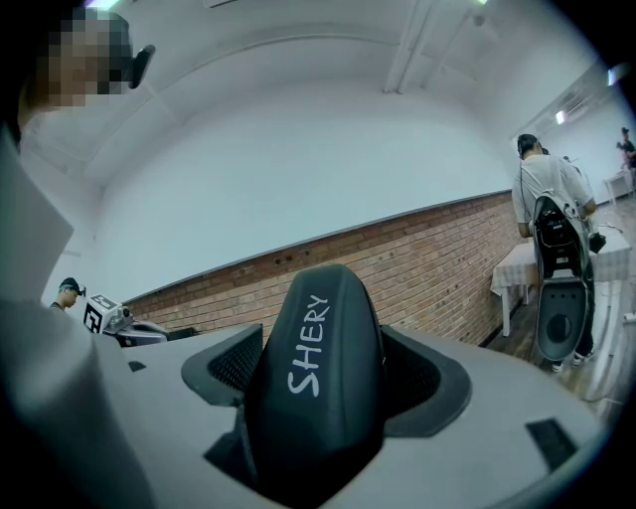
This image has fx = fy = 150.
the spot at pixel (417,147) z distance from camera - 931 millimetres
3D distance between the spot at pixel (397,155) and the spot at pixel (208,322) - 1819 millimetres
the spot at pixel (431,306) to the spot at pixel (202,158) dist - 2008 millimetres
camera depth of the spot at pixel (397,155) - 909 millimetres
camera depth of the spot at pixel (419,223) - 988 millimetres
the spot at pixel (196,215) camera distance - 805 millimetres
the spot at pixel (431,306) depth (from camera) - 903 millimetres
